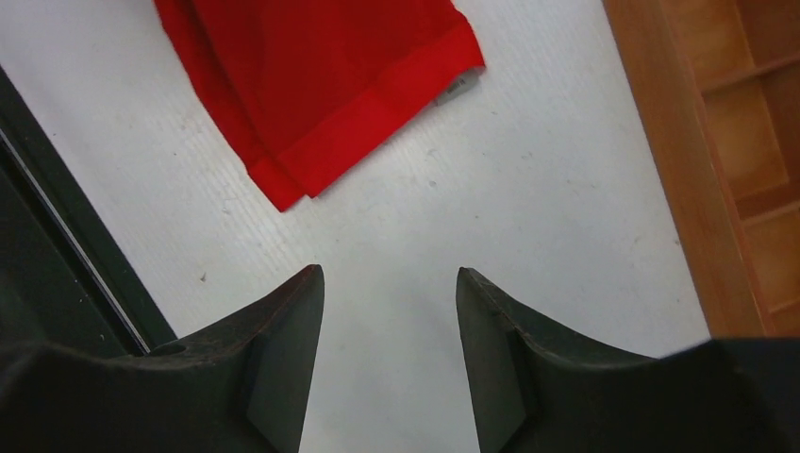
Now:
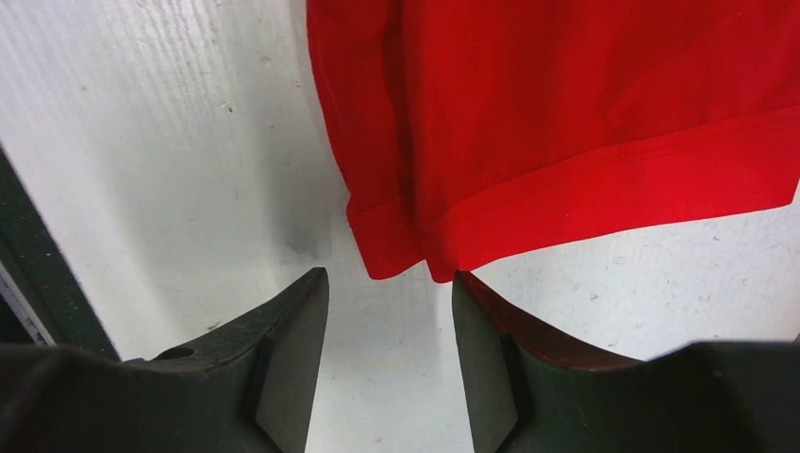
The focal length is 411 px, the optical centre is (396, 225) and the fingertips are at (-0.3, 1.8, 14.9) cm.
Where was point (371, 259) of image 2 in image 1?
[273, 198]
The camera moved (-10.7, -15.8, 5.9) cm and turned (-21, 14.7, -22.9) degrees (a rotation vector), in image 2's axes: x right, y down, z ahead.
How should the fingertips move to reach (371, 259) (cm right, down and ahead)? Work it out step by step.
Same point in image 1: (273, 198)
Lens distortion: small
Without the rotation = (273, 198) rotated by (21, -14.7, 22.9) degrees = (183, -61)
Shift in y = -61 - 259 = -320 px
Pixels from centre = -61 - 225 = -286 px
Depth = (focal length · move down - pixels from centre · move ahead) / shift = (411 · (-15.8) - (-286) · 5.9) / (-320) = (-6493.8 - (-1687.4)) / (-320) = -4806.4 / (-320) = 15.0 cm
Right of the camera = (x - centre x) · depth / focal length = (371 - 396) · 15.0 / 411 = -0.9 cm
Down from the camera = (y - centre y) · depth / focal length = (259 - 225) · 15.0 / 411 = 1.2 cm
From the fingertips = (right, down, depth) - fingertips = (-0.9, 1.2, 15.0) - (-0.3, 1.8, 14.9) = (-0.6, -0.6, 0.1) cm
Would the fingertips close on that exact spot? maybe
